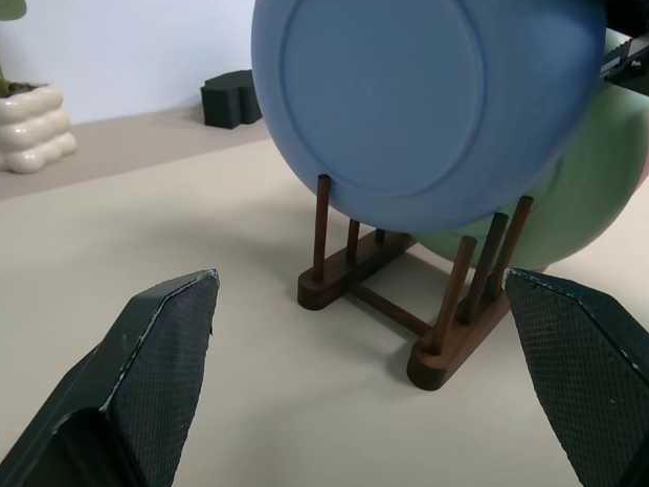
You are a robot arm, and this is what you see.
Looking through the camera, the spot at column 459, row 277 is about 22 centimetres away.
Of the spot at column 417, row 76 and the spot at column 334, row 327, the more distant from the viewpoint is the spot at column 334, row 327.
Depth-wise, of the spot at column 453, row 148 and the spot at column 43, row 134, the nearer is the spot at column 453, row 148.
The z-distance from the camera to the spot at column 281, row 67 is 23 centimetres.
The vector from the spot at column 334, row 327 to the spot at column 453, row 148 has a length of 14 centimetres.
